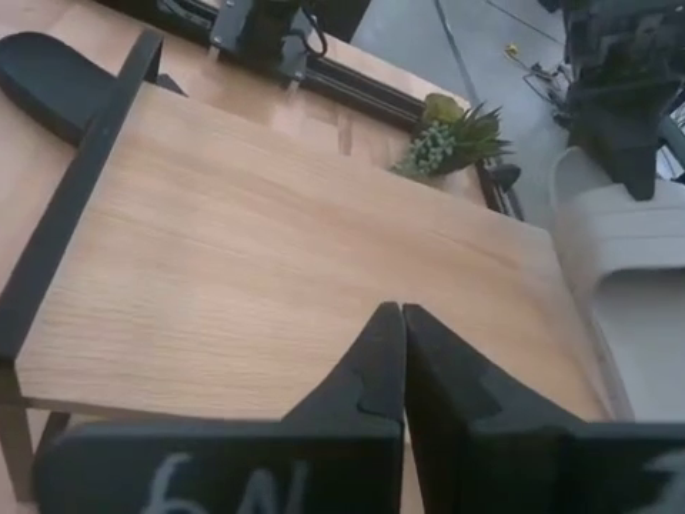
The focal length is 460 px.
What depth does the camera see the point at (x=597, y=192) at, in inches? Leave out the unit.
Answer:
12.8
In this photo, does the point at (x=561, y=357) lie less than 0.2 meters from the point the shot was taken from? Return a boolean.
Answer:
False
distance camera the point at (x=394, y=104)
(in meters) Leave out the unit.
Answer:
0.687
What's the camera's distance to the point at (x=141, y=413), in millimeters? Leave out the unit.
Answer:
173
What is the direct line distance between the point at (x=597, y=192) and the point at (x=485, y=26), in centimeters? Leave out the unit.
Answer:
467.9
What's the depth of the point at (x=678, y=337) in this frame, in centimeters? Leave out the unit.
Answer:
30.1
